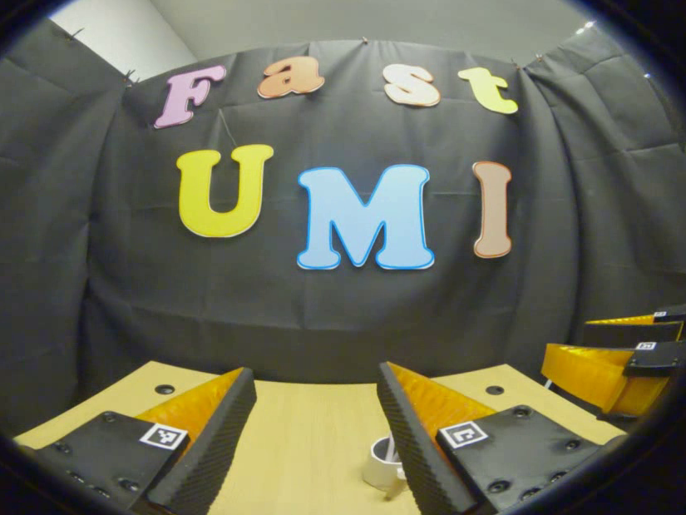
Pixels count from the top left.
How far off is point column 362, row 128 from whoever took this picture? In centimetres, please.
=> 71.5 centimetres
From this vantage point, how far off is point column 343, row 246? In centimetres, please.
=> 72.9 centimetres
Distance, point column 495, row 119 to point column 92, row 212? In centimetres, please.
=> 151.1 centimetres
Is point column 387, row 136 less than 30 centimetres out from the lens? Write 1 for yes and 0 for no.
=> 0
